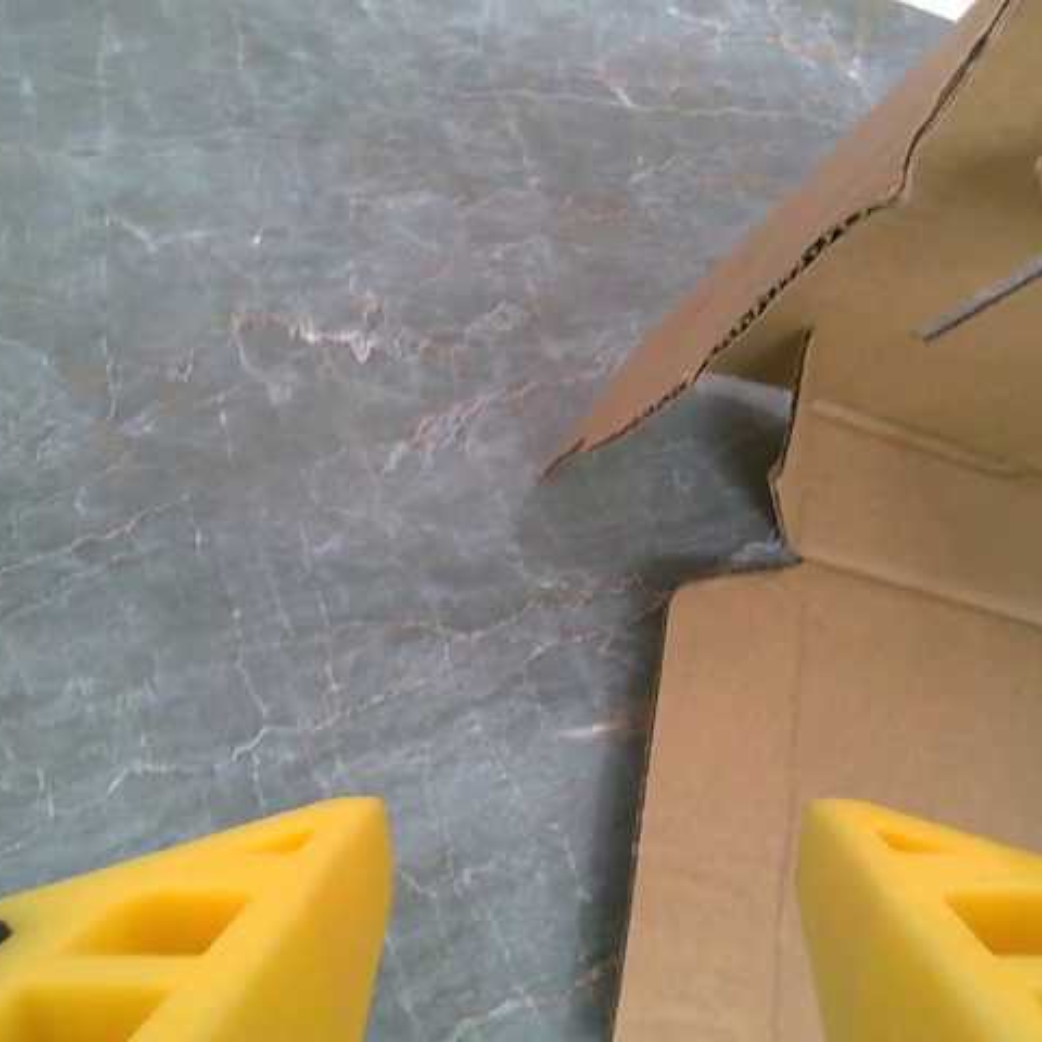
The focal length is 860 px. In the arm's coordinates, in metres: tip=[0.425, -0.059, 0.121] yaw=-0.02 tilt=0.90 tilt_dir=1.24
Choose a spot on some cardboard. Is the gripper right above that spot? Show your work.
Cardboard: pixel (1023, 650)
Where the gripper would land: (423, 854)
Offset right in the picture ≈ 0.180 m
Offset up in the picture ≈ 0.060 m
Picture right, in the arm's axes = (cos(yaw), sin(yaw)) = (cos(-0.02), sin(-0.02)) = (1.000, -0.020)
Picture up, in the arm's axes = (-sin(yaw), cos(yaw)) = (0.020, 1.000)
Move = offset right * picture right + offset up * picture up = 0.180 * (1.000, -0.020) + 0.060 * (0.020, 1.000) = (0.181, 0.056) m
New position = tip + move = (0.425, -0.059) + (0.181, 0.056) = (0.606, -0.003) m
Distance to move = sqrt(0.181^2 + 0.056^2) = 0.189 m
Lined up (within 0.02 m)? 0.189 >= 0.02, so no
